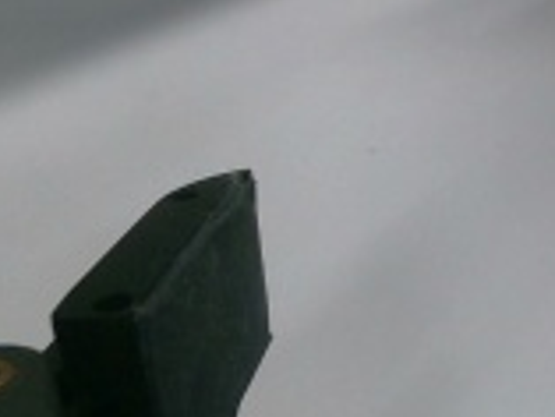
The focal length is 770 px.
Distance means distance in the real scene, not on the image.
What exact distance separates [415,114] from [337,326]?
74mm

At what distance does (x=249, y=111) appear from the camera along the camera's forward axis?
0.218 m

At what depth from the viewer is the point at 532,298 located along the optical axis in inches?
7.50

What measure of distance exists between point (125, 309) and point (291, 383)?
10.1cm

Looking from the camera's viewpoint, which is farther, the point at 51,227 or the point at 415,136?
the point at 415,136

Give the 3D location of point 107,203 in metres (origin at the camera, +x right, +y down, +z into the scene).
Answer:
(-0.039, -0.001, 0.197)

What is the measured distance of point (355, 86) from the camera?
0.228 meters

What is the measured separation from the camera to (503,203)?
0.208 metres

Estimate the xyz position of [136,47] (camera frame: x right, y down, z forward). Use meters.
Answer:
(-0.037, -0.044, 0.228)

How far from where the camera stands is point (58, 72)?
22.0cm

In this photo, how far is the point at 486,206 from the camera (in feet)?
0.678

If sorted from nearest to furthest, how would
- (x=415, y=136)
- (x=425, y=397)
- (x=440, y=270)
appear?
1. (x=425, y=397)
2. (x=440, y=270)
3. (x=415, y=136)

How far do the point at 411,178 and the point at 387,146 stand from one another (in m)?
0.012

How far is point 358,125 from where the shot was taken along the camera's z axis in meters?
0.219

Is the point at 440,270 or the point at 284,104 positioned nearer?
the point at 440,270

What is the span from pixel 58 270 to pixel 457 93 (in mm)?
122

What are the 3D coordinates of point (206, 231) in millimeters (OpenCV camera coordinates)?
(-8, 3, 93)

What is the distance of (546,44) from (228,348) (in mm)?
192

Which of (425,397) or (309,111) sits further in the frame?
(309,111)

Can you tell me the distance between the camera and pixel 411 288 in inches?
7.49

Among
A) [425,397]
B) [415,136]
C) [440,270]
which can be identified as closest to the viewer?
[425,397]

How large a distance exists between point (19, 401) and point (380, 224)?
136 millimetres

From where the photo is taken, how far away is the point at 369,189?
0.207 metres
